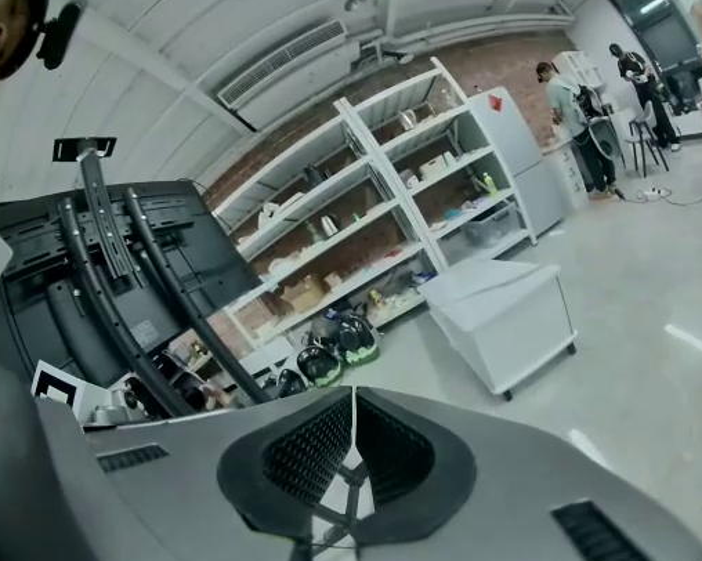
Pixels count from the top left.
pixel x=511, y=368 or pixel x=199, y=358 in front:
Pixel x=511, y=368.
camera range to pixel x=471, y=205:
1.74 metres.
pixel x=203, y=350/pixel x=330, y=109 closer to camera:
Pixel x=330, y=109.
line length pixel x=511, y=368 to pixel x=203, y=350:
3.64 metres.
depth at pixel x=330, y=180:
1.63 metres.
